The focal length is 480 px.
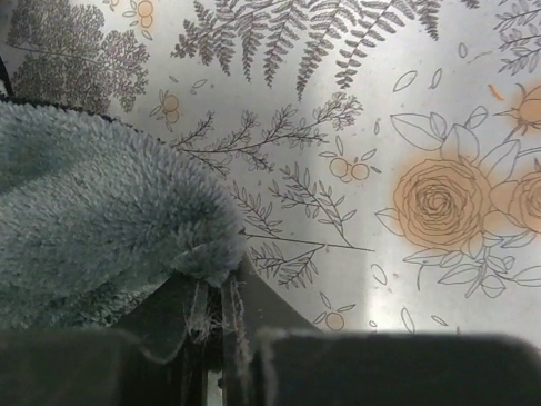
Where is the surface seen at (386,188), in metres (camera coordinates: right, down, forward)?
(0.053, -0.007, 0.232)

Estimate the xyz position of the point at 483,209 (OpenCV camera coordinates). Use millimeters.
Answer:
(91, 3, 217)

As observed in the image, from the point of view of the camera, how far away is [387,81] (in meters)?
0.227

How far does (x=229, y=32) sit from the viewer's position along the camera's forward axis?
255 millimetres

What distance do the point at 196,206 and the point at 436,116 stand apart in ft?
0.468

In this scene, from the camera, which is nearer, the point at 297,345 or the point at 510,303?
the point at 297,345

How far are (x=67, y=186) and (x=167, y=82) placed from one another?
17.3cm

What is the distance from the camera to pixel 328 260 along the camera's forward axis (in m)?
0.245

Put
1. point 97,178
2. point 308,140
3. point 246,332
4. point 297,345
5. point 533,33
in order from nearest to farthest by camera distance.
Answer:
point 297,345 → point 246,332 → point 97,178 → point 533,33 → point 308,140

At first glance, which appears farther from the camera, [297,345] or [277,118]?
[277,118]

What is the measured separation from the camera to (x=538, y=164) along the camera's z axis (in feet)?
0.682

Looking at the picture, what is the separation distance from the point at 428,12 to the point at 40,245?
19.0 cm

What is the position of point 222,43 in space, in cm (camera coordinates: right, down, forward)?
(-2.6, -8.6, 25.7)

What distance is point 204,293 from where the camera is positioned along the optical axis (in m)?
0.098

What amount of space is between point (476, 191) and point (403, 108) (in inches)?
1.89

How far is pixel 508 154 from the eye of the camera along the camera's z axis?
0.212 meters

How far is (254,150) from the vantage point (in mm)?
255

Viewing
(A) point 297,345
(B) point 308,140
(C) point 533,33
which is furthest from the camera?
(B) point 308,140

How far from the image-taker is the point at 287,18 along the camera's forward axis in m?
0.242

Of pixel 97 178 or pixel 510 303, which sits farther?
pixel 510 303

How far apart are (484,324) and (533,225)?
4.7 centimetres

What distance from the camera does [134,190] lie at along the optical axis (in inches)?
4.45
